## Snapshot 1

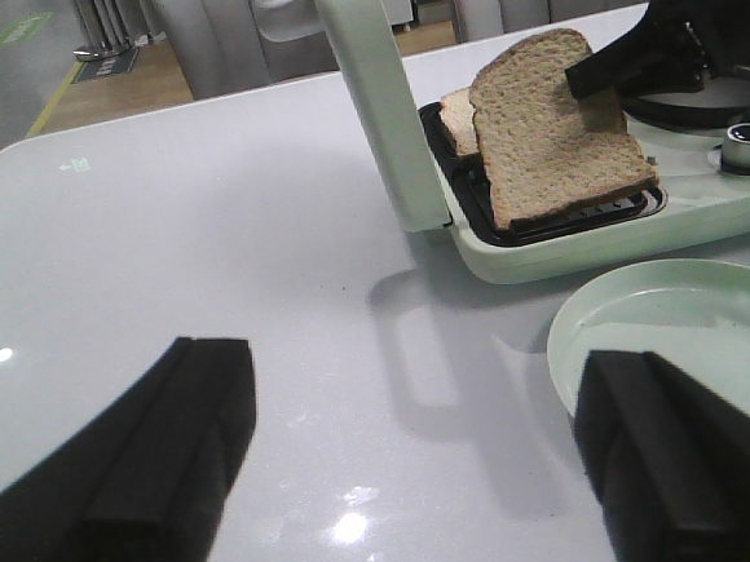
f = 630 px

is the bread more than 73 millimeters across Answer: yep
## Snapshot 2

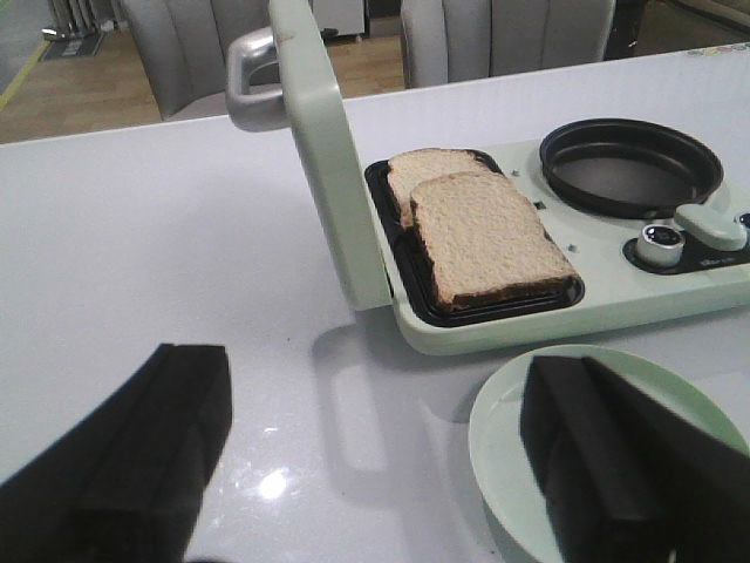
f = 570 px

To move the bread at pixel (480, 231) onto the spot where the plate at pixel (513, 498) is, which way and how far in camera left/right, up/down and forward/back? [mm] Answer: 3 millimeters to the right, then 176 millimeters down, then 94 millimeters back
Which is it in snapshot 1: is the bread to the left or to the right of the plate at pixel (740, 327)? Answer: left
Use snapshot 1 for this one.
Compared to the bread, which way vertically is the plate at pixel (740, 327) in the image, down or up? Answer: down
